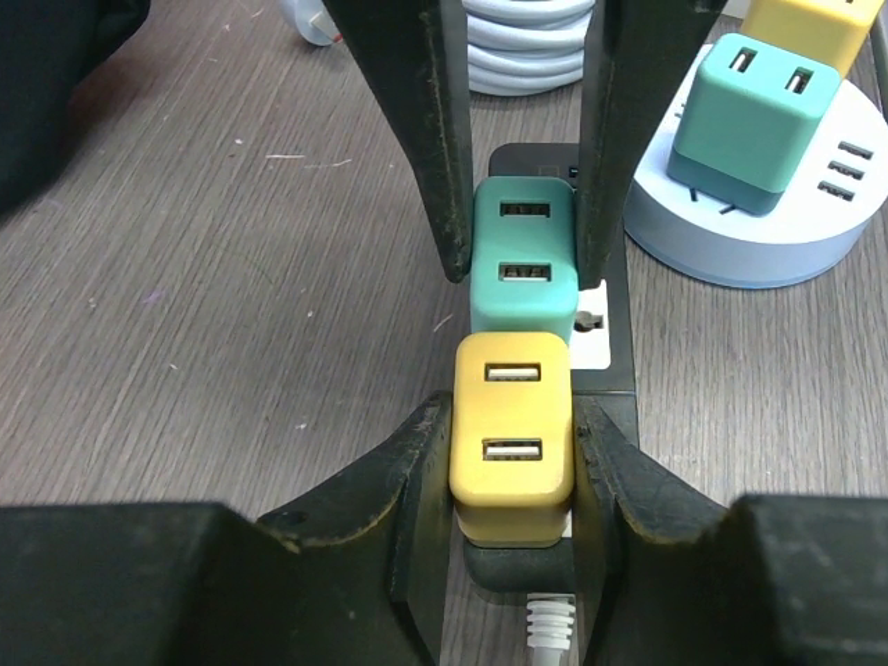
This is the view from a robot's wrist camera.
Relative to the gripper, how far over to the left or right is the round white socket hub, in inches?
Answer:
right by 3.8
How far away is the yellow USB charger plug seen at column 511, row 457 from the hand's fingertips, in inches? Digits only.
Answer:
1.1
How far is the teal USB charger plug seen at column 526, row 269 from the end effector fingertips, in inches? Digits only.
Answer:
1.4
How far to go forward till I'm level with the round white socket hub, in inches? Digits only.
Answer:
3.2
